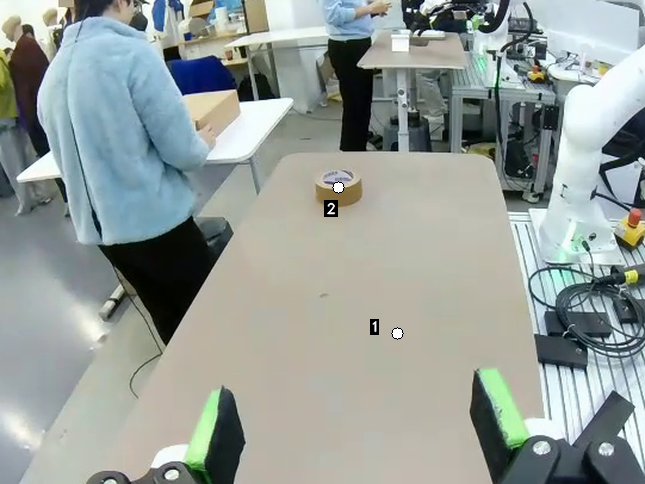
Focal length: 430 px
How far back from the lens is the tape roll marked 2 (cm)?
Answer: 96.0
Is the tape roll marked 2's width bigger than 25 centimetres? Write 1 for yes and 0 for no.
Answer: 0
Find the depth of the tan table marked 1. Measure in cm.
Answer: 67.0
